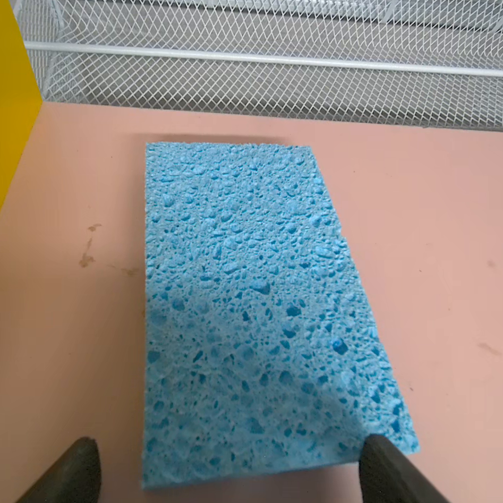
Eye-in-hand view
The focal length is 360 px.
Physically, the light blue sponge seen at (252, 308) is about 11.8 cm in length.
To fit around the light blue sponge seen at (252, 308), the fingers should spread 7.4 cm.
